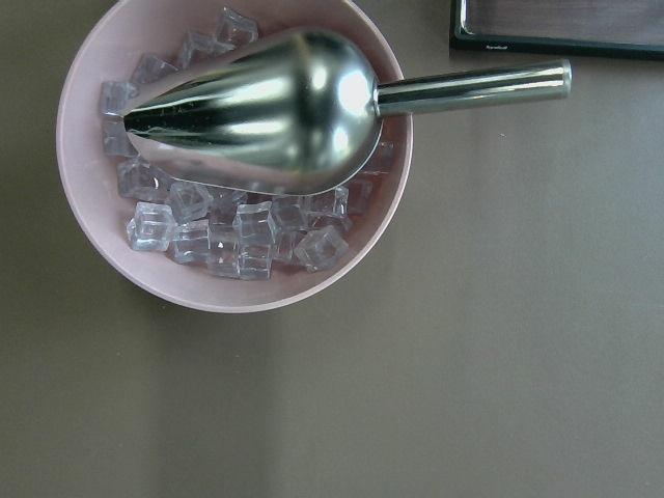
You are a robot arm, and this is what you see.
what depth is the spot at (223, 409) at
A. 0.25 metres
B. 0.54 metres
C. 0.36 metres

C.

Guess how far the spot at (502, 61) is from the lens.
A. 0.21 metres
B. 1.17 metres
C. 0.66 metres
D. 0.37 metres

D.

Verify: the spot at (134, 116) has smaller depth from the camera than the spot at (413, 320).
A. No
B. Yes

B.

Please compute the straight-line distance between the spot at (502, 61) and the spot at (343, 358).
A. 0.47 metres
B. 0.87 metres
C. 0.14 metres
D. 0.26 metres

D.

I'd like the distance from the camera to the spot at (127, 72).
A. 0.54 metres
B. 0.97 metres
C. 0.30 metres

C.

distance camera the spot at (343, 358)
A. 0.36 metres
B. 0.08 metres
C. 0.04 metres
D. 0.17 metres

A.

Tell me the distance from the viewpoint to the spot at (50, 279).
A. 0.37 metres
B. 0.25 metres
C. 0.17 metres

A.

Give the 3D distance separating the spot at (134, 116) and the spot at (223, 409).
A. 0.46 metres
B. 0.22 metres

B.

